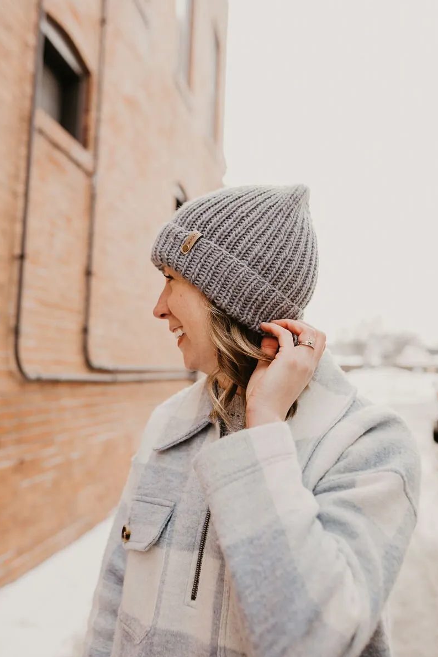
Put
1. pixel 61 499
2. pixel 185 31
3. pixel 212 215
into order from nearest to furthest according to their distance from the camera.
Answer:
pixel 212 215, pixel 61 499, pixel 185 31

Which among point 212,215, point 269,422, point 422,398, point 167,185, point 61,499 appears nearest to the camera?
point 269,422

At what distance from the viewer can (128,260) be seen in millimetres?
5732

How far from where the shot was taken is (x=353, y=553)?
98cm

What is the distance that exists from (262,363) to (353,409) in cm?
25

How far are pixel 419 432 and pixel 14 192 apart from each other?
12.0 metres

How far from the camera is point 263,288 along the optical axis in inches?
53.8

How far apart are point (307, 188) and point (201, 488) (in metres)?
0.94

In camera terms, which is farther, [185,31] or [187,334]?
[185,31]

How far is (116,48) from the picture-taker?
5231 millimetres

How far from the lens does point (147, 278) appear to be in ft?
20.9

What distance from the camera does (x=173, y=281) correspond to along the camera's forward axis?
148 centimetres

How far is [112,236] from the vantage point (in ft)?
17.2

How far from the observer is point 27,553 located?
3705 millimetres

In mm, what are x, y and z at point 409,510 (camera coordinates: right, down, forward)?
(403, 387, 1092)

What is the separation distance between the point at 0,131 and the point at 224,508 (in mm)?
3295

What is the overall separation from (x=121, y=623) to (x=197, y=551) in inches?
12.8

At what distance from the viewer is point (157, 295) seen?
682cm

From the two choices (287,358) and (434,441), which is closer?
(287,358)

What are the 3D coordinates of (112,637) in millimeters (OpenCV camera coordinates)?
(-303, 876, 1424)

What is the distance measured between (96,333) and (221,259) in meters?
3.78

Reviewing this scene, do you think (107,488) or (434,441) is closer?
(107,488)

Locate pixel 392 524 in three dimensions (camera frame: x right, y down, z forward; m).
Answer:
(0.36, 0.40, 1.05)
